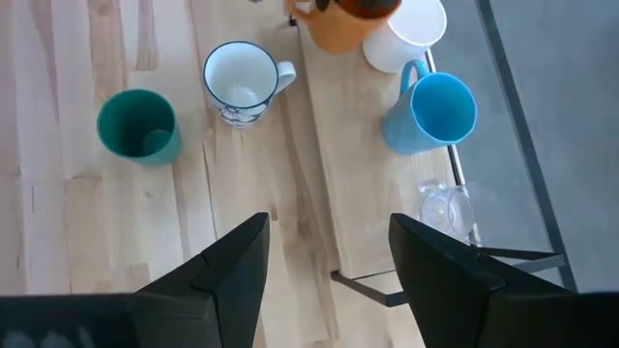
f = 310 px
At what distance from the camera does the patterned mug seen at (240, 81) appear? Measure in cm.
39.8 cm

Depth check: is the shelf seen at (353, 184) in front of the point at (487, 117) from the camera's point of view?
yes

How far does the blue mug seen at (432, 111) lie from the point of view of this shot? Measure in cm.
41.9 cm

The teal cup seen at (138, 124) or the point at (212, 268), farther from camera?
the teal cup seen at (138, 124)

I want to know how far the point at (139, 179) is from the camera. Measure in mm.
419 mm

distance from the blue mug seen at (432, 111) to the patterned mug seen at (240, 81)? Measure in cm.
25.5 cm

